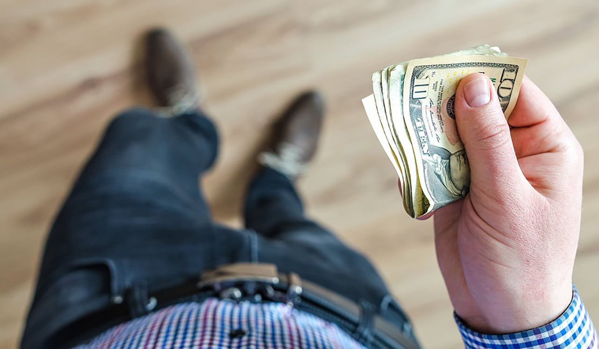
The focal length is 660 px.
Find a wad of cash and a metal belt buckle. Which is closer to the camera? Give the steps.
Wad of cash: at (432, 120), depth ≈ 36.1 cm
Metal belt buckle: at (252, 282), depth ≈ 45.1 cm
Comparison: 36.1 < 45.1
Closer: wad of cash
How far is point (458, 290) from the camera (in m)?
0.394
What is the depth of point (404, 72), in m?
0.353
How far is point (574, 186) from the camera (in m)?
0.359
